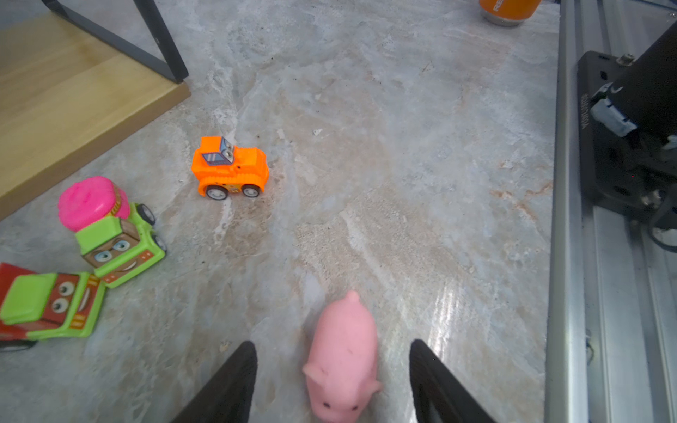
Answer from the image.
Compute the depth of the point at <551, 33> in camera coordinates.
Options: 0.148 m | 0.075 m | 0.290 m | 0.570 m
0.290 m
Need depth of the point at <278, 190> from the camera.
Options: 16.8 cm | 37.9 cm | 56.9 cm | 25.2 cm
16.8 cm
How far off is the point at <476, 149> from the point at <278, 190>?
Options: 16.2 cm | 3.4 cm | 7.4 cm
16.2 cm
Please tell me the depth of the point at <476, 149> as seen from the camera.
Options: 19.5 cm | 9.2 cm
19.5 cm
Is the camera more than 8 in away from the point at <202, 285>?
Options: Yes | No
No
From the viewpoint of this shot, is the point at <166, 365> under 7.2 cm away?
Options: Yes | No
No
